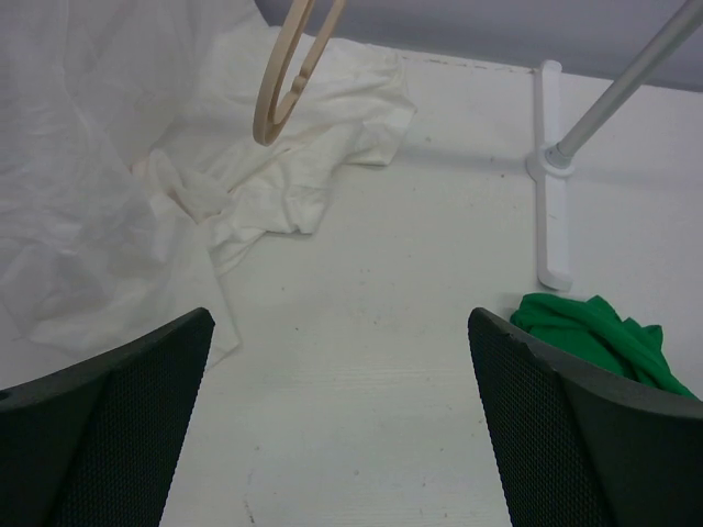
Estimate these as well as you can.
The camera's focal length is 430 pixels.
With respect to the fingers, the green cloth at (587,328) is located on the right.
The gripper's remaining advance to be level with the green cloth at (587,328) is 15.1 centimeters.
